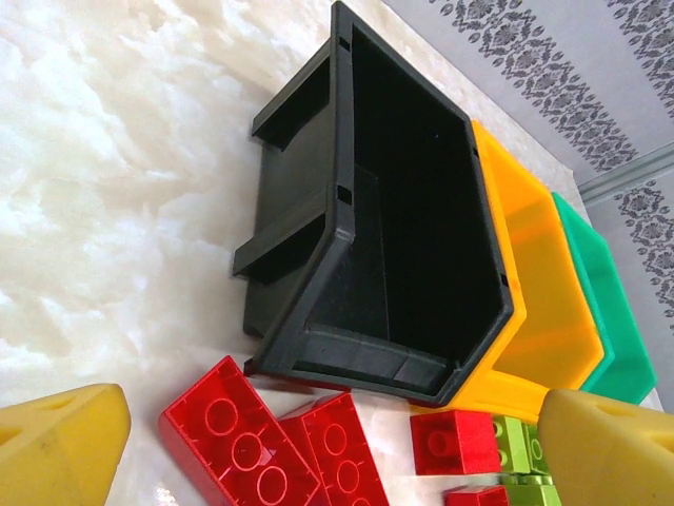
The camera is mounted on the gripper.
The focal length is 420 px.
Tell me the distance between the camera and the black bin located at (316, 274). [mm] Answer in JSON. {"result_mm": 146}
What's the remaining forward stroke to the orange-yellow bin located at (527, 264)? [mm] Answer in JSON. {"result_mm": 227}
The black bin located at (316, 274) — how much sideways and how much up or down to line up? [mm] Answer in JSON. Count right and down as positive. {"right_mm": -6, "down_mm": -2}
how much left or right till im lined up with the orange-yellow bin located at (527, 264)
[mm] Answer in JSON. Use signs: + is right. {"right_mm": 155}
